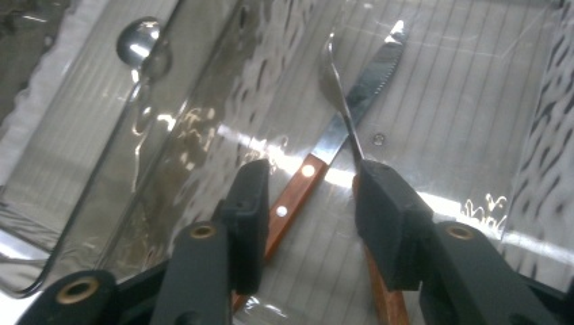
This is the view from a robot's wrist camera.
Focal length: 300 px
pixel [153, 210] → pixel [202, 35] length (meters): 0.079
distance camera to pixel [202, 35] (meters): 0.132
point-to-point distance pixel [410, 26]–pixel [289, 140] (meters): 0.112
pixel [528, 153] vs pixel [184, 79] farther: pixel [528, 153]
Distance (pixel [184, 79], pixel [238, 275]) (meters): 0.090
